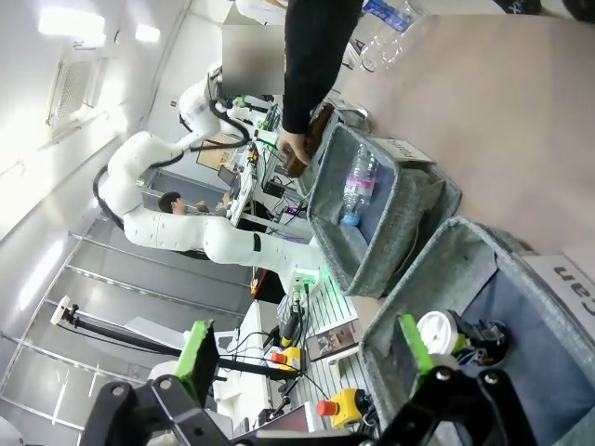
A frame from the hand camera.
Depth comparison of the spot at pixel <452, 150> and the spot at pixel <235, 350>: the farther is the spot at pixel <235, 350>.
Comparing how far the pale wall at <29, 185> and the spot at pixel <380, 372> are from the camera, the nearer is the spot at pixel <380, 372>.
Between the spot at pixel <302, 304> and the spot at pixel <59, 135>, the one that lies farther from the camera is the spot at pixel <59, 135>.
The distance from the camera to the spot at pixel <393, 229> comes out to 43.7 centimetres.
